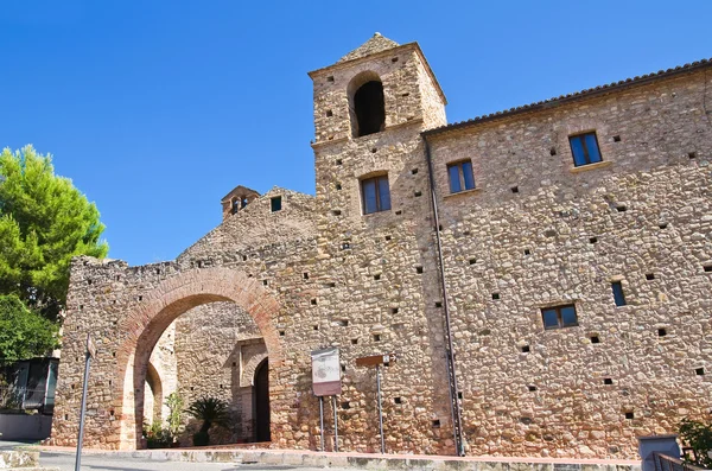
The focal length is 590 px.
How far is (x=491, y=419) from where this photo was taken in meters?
12.0

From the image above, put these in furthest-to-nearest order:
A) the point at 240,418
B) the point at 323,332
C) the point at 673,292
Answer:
the point at 240,418 > the point at 323,332 > the point at 673,292

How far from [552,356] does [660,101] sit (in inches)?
233

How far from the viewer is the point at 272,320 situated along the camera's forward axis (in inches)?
570

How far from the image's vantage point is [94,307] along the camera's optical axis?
1606cm

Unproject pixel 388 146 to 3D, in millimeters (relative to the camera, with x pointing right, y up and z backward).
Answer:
(813, 2216, -14609)

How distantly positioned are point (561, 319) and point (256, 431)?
11234mm

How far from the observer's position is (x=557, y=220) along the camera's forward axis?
12.6 metres

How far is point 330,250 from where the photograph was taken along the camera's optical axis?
1448 cm

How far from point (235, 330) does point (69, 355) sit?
219 inches

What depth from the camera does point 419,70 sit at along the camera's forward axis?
49.6 ft

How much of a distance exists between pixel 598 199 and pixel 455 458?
6141 mm

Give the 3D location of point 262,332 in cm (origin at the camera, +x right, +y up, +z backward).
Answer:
(-230, -241, -1452)

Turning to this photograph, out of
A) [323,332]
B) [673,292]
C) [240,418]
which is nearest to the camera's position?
[673,292]

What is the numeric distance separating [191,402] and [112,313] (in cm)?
544

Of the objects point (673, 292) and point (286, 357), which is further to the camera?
point (286, 357)

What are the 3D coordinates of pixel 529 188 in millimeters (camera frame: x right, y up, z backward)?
(3863, 1055, -13039)

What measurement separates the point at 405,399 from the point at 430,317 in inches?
72.7

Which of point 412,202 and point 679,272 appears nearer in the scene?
point 679,272

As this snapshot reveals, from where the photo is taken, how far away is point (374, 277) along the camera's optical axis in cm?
1381

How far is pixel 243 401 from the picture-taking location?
19250mm

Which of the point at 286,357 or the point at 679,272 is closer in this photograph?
the point at 679,272

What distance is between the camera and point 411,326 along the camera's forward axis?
42.9ft
